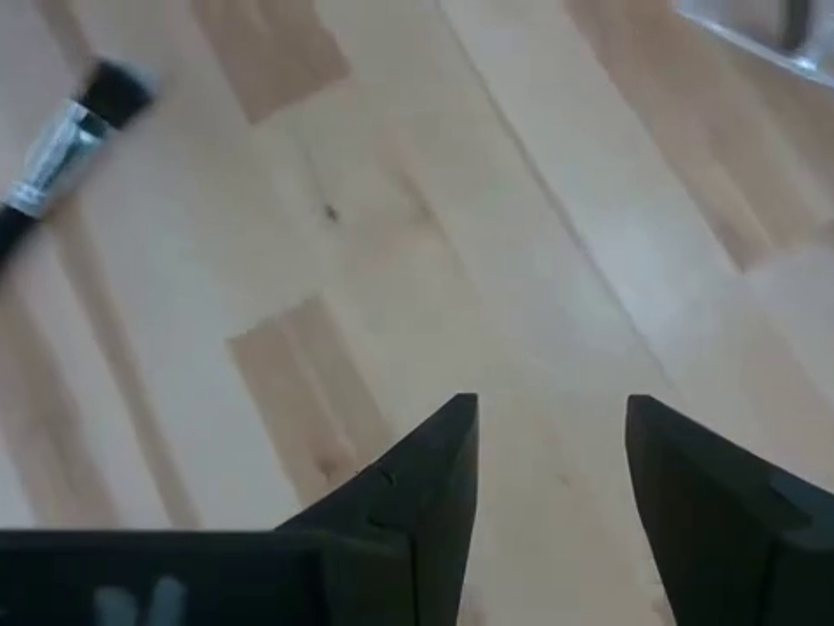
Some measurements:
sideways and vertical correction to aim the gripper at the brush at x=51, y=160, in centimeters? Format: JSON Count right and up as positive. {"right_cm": -18.6, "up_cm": 3.6}
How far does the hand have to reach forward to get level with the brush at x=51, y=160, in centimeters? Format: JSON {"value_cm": 13.0}
